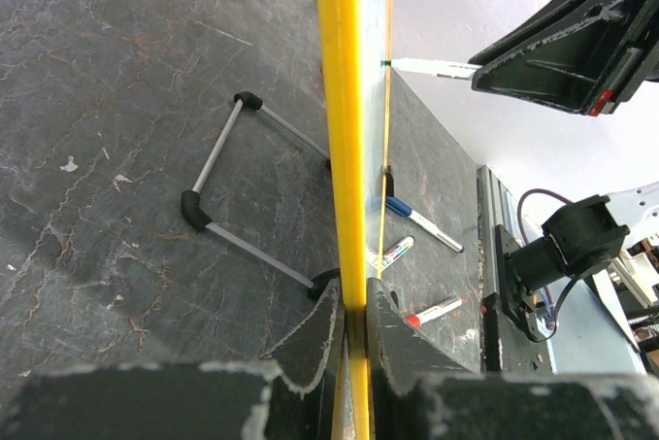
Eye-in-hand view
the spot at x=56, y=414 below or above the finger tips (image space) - below
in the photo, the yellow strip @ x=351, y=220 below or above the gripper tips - above
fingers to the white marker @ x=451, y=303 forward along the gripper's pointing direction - 0.135 meters
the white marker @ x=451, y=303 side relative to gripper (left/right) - right
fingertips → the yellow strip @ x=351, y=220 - 0.059 meters
